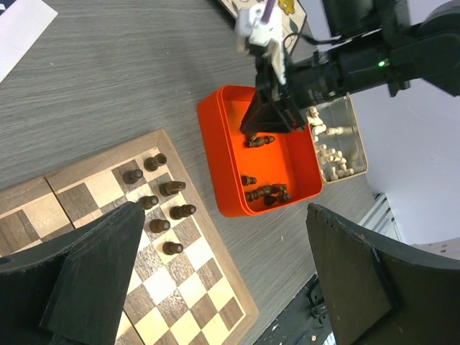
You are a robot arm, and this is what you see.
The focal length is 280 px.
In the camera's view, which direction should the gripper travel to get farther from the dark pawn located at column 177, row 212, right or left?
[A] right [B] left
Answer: A
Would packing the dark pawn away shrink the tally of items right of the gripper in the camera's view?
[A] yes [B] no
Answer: B
